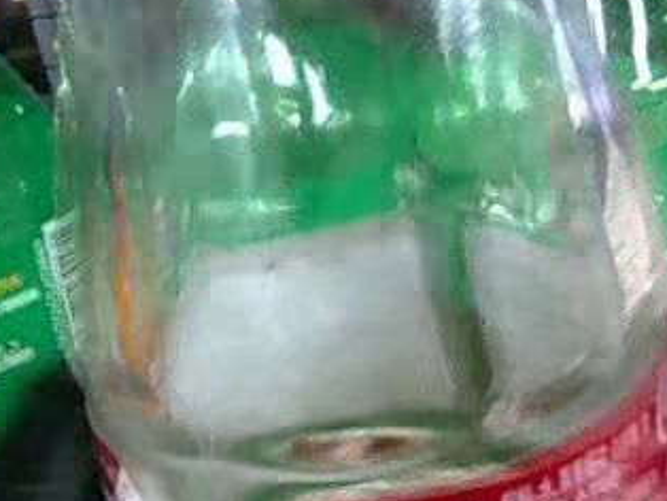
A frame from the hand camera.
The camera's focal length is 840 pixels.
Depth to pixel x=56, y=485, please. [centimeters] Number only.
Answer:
7.1
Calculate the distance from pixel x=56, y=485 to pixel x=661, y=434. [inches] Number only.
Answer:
2.0
